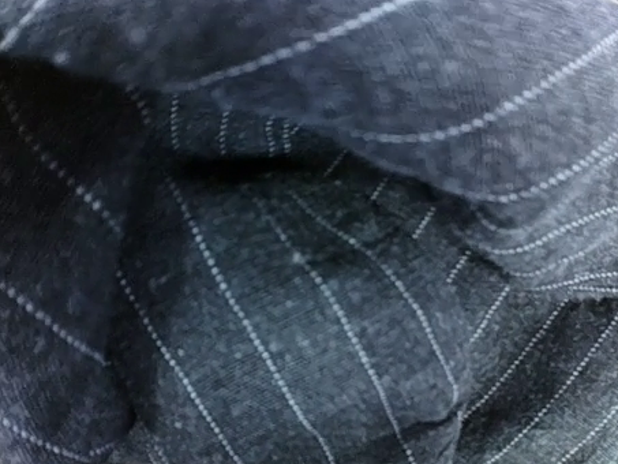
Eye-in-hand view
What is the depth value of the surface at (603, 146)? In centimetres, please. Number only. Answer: 6.1
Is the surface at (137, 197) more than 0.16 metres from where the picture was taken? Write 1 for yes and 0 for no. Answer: 0
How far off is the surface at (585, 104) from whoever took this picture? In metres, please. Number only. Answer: 0.058
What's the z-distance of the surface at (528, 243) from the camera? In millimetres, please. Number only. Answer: 75
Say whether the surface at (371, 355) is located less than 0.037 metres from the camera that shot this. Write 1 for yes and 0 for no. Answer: 0
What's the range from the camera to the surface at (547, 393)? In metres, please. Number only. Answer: 0.086
